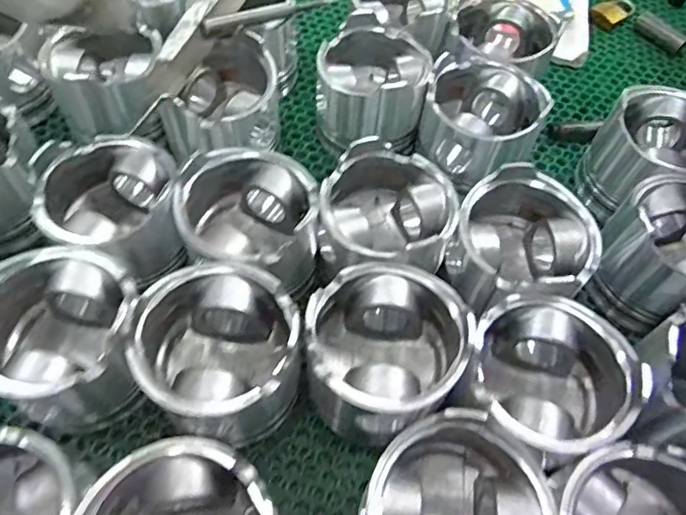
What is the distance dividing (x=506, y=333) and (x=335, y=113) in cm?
23.0

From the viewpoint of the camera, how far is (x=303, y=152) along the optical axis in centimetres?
47.9

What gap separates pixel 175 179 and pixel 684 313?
32.5 centimetres

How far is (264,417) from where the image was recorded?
1.084ft

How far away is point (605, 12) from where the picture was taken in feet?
1.946

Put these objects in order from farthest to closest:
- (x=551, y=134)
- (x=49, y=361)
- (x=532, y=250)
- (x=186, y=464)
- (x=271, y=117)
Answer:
(x=551, y=134) > (x=271, y=117) > (x=532, y=250) > (x=49, y=361) > (x=186, y=464)

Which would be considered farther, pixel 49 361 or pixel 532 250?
pixel 532 250

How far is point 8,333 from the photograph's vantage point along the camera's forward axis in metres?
0.334

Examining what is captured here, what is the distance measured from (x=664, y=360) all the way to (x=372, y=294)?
0.167 m

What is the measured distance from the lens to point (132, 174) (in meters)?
0.381

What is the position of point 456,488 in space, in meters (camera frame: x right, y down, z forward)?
(0.066, 0.134, 0.314)

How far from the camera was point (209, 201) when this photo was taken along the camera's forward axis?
0.395m

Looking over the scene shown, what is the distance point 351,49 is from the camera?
18.22 inches

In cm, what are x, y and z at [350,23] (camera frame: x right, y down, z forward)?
(0.6, -19.5, 45.1)

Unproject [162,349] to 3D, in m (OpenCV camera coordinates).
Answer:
(-0.114, 0.058, 0.341)

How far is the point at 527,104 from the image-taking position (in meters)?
0.435

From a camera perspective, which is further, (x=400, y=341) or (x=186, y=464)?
(x=400, y=341)

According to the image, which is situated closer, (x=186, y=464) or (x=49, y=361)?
(x=186, y=464)

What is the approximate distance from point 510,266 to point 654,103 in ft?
0.589

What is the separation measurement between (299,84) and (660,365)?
38.4 centimetres

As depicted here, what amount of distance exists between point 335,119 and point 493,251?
0.185m

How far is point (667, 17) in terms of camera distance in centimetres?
60.0

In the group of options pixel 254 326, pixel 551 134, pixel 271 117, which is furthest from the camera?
pixel 551 134
